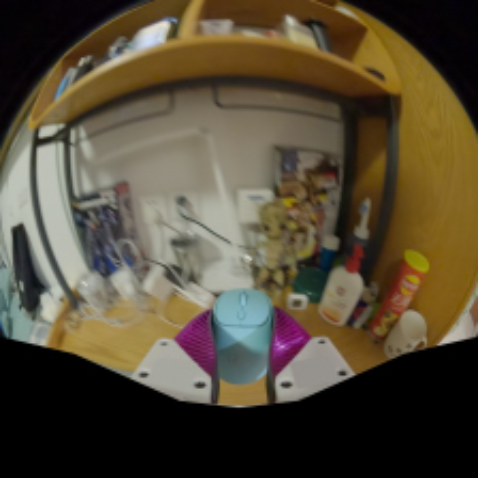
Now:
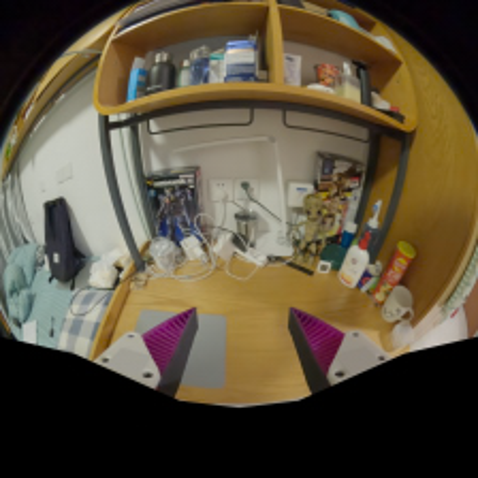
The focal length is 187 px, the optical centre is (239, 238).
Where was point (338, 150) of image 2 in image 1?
[302, 141]
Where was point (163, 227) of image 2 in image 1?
[95, 258]
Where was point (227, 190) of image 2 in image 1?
[160, 210]
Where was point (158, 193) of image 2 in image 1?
[83, 217]
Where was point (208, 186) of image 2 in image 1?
[138, 206]
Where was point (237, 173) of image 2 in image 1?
[171, 186]
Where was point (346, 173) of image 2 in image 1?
[317, 169]
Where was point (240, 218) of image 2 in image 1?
[177, 245]
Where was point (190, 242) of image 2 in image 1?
[120, 276]
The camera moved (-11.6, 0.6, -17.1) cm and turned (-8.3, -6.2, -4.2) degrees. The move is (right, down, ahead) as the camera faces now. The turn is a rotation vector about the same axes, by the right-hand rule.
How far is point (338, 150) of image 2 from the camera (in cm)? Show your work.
Match in image 1: (302, 141)
Lens distortion: too large to triangulate
Depth ≈ 56.5 cm
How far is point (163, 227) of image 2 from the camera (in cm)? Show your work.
Match in image 1: (95, 258)
Lens distortion: too large to triangulate
Depth ≈ 68.1 cm
